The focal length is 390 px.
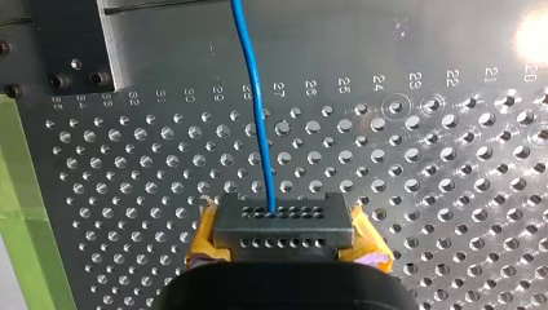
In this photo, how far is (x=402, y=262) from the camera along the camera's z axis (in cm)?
26.4

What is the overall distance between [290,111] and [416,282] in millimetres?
145

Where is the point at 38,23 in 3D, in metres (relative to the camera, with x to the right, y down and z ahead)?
(-0.157, -0.094, 0.258)

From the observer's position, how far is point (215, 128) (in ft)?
0.849

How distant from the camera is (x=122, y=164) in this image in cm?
28.3

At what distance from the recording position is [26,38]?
264 millimetres

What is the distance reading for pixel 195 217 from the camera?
0.933 feet

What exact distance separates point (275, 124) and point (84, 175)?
15.3 cm

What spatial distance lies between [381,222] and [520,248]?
85mm

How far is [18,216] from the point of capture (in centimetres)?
31.7

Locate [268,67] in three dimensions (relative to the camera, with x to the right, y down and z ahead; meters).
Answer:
(-0.005, -0.060, 0.239)

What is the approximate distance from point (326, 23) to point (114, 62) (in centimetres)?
13.9

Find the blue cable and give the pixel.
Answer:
(256,109)

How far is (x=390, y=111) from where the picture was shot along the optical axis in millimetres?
233

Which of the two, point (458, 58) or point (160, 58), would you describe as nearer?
point (458, 58)

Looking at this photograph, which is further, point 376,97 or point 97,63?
point 97,63

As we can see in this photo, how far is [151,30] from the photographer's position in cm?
24.6

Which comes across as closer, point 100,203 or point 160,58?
point 160,58
